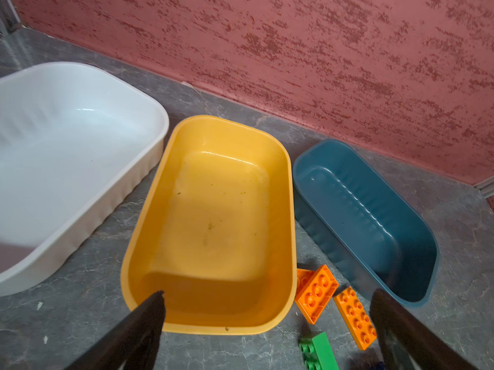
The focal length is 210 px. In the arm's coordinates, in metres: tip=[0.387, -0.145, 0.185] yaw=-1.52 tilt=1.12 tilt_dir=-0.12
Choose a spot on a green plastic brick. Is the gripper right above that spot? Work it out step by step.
Green plastic brick: at (316, 348)
Where the gripper would land: (223, 323)
Error right in the picture ≈ 0.109 m
Error up in the picture ≈ -0.019 m
Picture right, in the arm's axes = (cos(yaw), sin(yaw)) = (cos(-1.52), sin(-1.52)) = (0.051, -0.999)
Picture up, in the arm's axes = (-sin(yaw), cos(yaw)) = (0.999, 0.051)
Move = error right × picture right + error up × picture up = 0.109 × (0.051, -0.999) + (-0.019) × (0.999, 0.051) = (-0.013, -0.110) m
Goal = tip + move = (0.387, -0.145) + (-0.013, -0.110) = (0.374, -0.255) m
Distance to move = √((-0.013)² + (-0.110)²) = 0.111 m
Lined up (within 0.02 m)? 0.111 ≥ 0.02, so no
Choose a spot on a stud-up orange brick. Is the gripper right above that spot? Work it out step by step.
Stud-up orange brick: at (357, 320)
Where the gripper would land: (223, 323)
Error right in the picture ≈ 0.188 m
Error up in the picture ≈ 0.009 m
Picture right, in the arm's axes = (cos(yaw), sin(yaw)) = (cos(-1.52), sin(-1.52)) = (0.051, -0.999)
Picture up, in the arm's axes = (-sin(yaw), cos(yaw)) = (0.999, 0.051)
Move = error right × picture right + error up × picture up = 0.188 × (0.051, -0.999) + 0.009 × (0.999, 0.051) = (0.019, -0.187) m
Goal = tip + move = (0.387, -0.145) + (0.019, -0.187) = (0.406, -0.332) m
Distance to move = √(0.019² + (-0.187)²) = 0.188 m
Lined up (within 0.02 m)? 0.188 ≥ 0.02, so no
